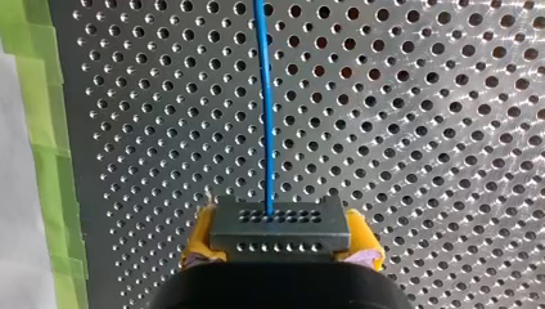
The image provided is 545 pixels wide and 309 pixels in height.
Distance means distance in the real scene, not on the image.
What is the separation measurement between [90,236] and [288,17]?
0.954ft

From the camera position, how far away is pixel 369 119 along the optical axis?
297mm

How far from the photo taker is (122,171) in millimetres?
355

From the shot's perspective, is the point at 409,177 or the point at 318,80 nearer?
the point at 318,80

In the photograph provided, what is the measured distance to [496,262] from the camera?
330 millimetres

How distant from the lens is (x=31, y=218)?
40.1cm

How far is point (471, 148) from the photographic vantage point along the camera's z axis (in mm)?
294

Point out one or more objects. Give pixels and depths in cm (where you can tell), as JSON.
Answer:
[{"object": "perforated table", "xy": [417, 129], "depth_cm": 30.0}, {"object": "blue cable", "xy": [266, 116]}, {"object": "connector", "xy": [280, 225], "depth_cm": 11.3}]

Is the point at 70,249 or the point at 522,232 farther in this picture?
the point at 70,249

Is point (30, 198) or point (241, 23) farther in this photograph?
point (30, 198)

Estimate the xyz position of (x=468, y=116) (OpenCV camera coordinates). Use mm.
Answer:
(142, -36, 285)

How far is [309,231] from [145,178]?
27.6 cm

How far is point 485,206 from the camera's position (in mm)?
313

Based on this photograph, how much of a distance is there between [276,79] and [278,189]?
0.096 metres

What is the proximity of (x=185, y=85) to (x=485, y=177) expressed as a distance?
24.6cm

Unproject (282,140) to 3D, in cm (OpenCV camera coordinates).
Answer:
(0.7, -2.0, 31.6)

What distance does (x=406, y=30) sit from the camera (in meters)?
0.268

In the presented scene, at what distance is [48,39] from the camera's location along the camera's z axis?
0.314m
